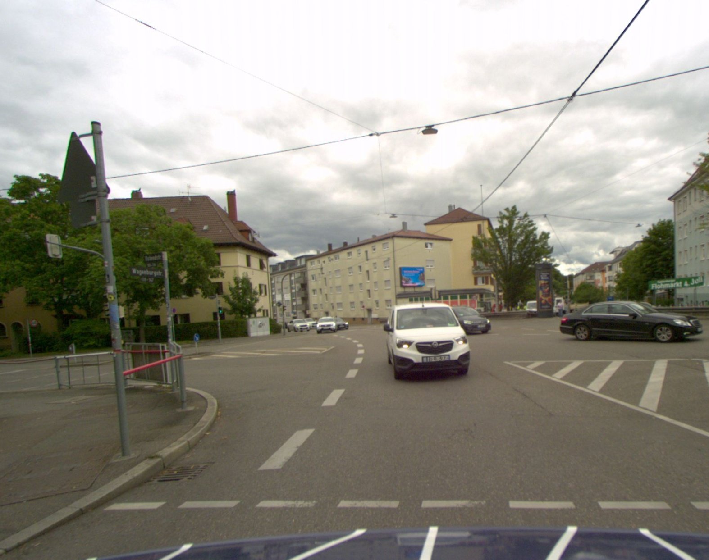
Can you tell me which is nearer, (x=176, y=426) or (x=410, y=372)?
(x=176, y=426)

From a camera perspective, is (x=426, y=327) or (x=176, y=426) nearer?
(x=176, y=426)

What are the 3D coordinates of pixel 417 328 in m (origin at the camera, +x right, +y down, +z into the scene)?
(1.83, 1.34, 11.33)

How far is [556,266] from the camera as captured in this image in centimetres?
3742

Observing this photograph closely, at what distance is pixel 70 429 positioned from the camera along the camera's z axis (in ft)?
25.3

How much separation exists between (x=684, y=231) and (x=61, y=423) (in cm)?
6075

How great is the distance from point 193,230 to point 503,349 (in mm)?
30701

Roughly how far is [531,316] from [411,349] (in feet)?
99.1

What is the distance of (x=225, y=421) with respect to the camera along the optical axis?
297 inches

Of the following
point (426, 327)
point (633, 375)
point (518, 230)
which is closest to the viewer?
point (633, 375)

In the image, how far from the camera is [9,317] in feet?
155

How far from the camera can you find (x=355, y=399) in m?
8.29

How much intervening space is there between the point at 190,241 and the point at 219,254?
26.9 ft

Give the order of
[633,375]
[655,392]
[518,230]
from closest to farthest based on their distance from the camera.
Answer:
[655,392] → [633,375] → [518,230]

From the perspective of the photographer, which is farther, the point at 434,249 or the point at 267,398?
the point at 434,249

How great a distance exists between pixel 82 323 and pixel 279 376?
102 ft

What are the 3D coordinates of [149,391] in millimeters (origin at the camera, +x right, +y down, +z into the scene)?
(-5105, 2928, 11635)

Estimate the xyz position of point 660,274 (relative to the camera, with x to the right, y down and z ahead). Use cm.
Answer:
(4481, -119, 5289)

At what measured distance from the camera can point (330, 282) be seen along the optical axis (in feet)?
257

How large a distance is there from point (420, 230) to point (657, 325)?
184 ft

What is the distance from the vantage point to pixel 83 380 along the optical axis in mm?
17532

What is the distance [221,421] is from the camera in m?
7.56

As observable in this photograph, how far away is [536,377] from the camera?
8.84m
